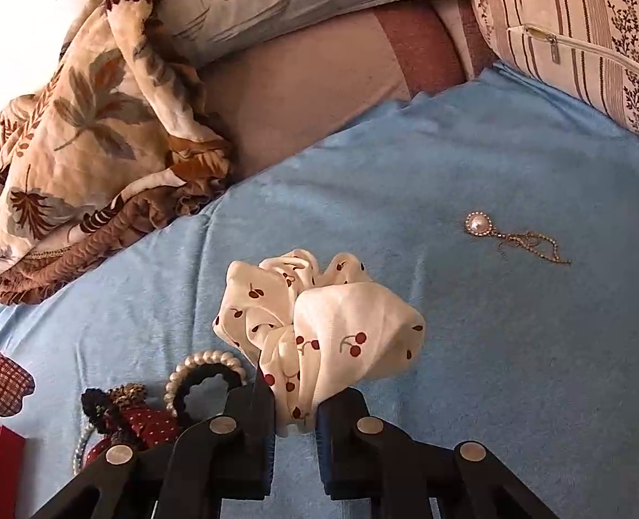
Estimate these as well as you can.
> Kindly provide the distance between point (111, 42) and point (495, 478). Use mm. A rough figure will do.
485 millimetres.
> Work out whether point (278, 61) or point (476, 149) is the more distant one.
Point (278, 61).
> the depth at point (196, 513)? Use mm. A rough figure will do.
45 millimetres.
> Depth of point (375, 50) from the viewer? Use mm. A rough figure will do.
368 millimetres.
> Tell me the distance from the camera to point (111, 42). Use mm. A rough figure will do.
288 millimetres.
